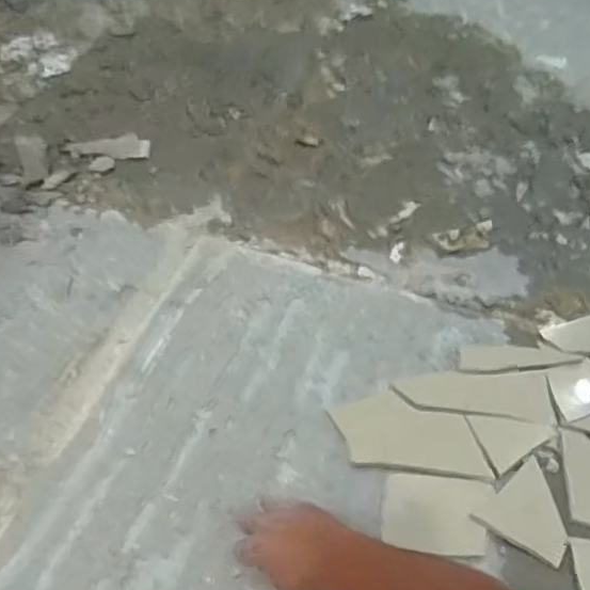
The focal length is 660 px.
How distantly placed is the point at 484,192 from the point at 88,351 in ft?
2.035

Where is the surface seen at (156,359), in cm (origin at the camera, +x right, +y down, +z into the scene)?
(-17.9, 8.3, 85.6)

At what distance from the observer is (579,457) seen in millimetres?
711

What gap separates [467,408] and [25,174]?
2.581 feet

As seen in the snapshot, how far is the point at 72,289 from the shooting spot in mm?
931

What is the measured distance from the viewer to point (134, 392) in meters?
0.823

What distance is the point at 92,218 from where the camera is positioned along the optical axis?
40.03 inches

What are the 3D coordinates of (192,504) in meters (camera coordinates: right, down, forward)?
(-0.113, 0.230, 0.725)

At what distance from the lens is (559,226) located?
36.80 inches

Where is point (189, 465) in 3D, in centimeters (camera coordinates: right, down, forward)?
(-12.1, 19.5, 75.4)

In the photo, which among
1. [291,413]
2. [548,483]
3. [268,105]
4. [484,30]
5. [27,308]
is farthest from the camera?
[484,30]

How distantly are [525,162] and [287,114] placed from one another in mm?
400

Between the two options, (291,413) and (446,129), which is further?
(446,129)

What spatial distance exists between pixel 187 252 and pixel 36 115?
0.449 meters

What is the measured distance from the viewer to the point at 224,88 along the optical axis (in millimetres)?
1188

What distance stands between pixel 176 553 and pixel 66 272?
44.5 cm

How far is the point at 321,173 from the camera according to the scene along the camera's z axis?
1.036 m

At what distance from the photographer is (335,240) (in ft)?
3.122

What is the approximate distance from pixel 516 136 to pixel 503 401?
0.506 meters

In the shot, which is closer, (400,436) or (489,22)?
(400,436)

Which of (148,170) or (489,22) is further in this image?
(489,22)

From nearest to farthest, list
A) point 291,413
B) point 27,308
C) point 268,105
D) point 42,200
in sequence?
point 291,413, point 27,308, point 42,200, point 268,105

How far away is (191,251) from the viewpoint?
3.169 feet
